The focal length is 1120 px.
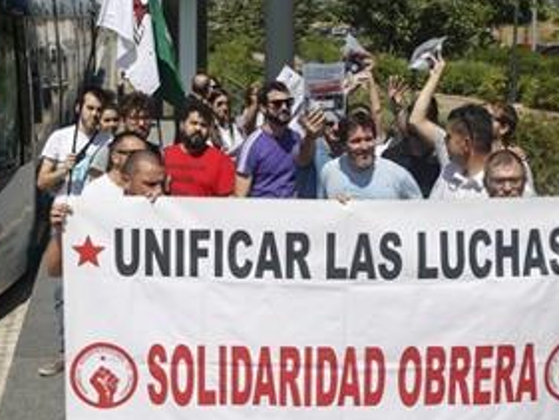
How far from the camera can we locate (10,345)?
7.95 metres

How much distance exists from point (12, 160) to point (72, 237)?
475cm

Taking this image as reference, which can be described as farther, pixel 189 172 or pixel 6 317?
pixel 6 317

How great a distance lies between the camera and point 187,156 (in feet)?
22.4

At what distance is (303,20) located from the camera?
119ft

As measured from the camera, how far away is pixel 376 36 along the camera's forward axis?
2873 cm

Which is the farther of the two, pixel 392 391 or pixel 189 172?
pixel 189 172

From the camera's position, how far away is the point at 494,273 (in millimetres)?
4407

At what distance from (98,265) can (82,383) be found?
1.48 ft

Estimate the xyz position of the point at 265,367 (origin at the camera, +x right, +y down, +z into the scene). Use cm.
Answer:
(-6, 61, 437)

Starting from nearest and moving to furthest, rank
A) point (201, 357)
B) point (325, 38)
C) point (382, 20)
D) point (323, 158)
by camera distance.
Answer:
point (201, 357)
point (323, 158)
point (382, 20)
point (325, 38)

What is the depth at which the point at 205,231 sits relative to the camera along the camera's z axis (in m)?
4.31

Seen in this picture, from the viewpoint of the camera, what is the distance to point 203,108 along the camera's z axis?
6894 millimetres

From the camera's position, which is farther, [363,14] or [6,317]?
[363,14]

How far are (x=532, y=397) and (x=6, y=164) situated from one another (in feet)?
17.2

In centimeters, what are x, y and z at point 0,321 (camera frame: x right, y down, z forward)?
(-216, 86, 861)

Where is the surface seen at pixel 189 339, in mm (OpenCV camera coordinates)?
(-344, 496, 4316)

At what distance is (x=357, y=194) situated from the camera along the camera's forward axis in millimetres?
5774

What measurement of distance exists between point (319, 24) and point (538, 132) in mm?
25491

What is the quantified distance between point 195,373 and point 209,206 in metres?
0.65

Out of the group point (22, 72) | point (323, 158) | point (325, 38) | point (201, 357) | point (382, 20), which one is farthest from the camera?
point (325, 38)

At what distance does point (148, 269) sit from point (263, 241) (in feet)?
1.49

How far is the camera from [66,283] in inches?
167
